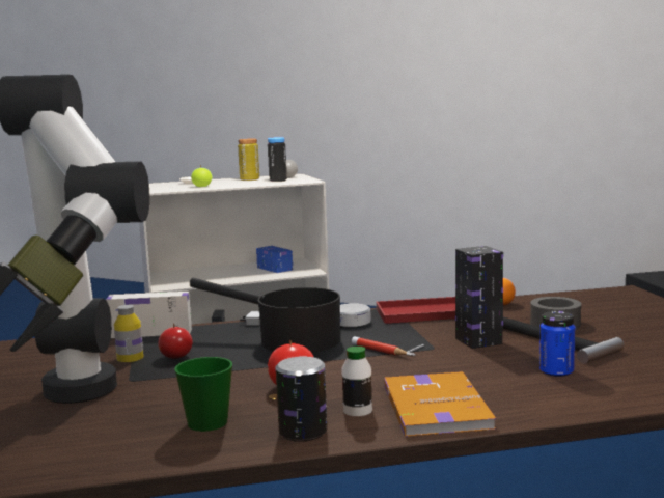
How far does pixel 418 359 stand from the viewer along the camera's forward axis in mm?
1504

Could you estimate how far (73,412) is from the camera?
1.318 metres

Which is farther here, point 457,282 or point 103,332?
point 457,282

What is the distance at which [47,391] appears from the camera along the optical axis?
136.5 cm

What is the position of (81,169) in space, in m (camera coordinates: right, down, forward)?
(-0.376, -0.119, 1.193)

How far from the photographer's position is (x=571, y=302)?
5.555 ft

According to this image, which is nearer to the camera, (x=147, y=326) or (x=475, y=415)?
(x=475, y=415)

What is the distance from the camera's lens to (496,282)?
60.72 inches

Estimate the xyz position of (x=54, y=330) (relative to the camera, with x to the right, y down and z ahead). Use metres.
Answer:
(-0.469, 0.138, 1.345)

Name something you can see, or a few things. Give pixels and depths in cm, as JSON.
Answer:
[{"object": "tray", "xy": [416, 309], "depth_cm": 183.6}, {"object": "marker", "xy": [378, 347], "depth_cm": 155.0}, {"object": "jar", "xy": [557, 343], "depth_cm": 136.7}, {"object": "pot", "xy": [289, 322], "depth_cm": 155.0}]

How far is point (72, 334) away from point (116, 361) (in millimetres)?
234

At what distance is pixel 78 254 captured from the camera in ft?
3.794

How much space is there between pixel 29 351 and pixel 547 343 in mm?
1048

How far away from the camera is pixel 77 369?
4.497 feet

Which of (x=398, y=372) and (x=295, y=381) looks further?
(x=398, y=372)

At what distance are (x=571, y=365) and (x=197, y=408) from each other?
656mm

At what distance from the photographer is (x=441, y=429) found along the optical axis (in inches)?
46.24

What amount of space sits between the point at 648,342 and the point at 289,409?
0.798 m
